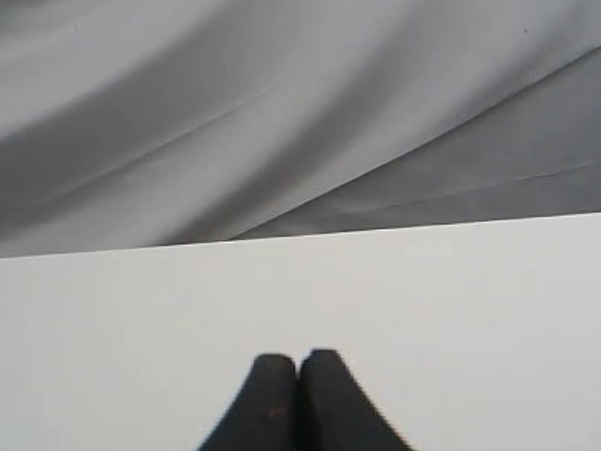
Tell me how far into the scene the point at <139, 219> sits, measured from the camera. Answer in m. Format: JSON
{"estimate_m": 1.188}
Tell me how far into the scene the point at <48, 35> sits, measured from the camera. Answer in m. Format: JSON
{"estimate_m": 1.078}
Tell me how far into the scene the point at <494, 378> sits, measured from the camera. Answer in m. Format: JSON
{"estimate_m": 0.450}
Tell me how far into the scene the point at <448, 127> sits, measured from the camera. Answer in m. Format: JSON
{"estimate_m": 1.127}
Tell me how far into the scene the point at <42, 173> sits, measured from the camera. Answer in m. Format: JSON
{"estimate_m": 1.155}
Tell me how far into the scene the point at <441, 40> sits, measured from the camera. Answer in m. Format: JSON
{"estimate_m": 1.068}
